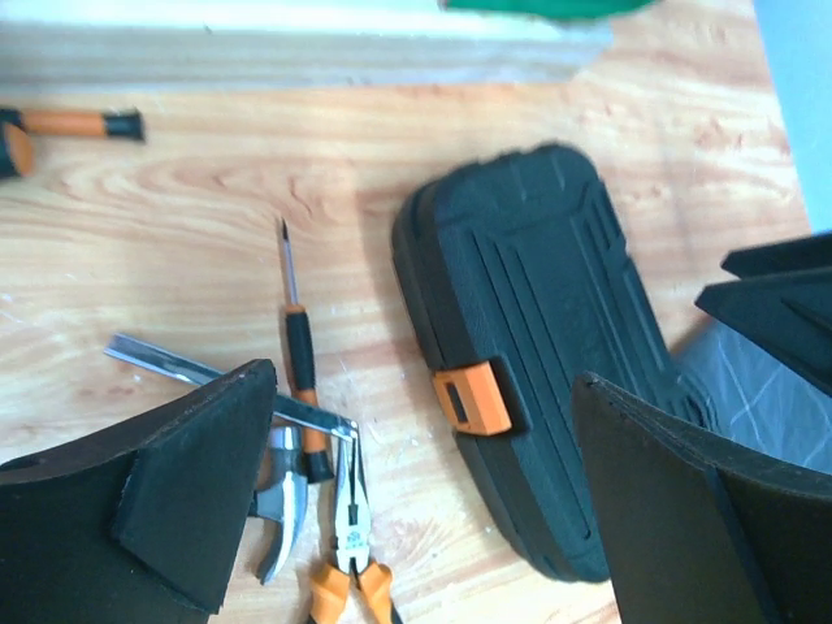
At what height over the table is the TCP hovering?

The tips are 0.144 m up.

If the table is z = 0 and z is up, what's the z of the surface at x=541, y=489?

It's 0.063 m up.

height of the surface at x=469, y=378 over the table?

It's 0.053 m up.

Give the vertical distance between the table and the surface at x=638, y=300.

It's 0.066 m up.

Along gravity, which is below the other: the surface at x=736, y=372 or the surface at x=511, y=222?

It's the surface at x=736, y=372.

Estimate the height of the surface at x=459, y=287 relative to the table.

Its height is 0.062 m.

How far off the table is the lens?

It's 0.277 m up.

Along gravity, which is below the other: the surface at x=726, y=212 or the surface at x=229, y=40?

The surface at x=726, y=212 is lower.

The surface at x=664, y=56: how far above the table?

It's 0.000 m up.

